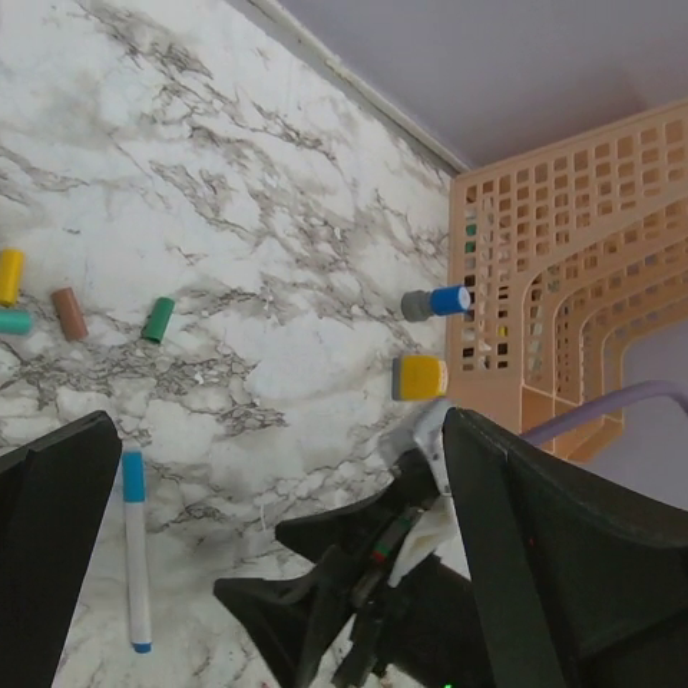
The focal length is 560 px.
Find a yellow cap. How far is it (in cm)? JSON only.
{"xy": [6, 287], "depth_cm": 30.3}
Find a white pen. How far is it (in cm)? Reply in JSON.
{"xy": [134, 476], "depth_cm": 34.9}
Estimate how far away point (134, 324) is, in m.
0.367
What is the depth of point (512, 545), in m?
0.103
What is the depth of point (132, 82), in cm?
38.1
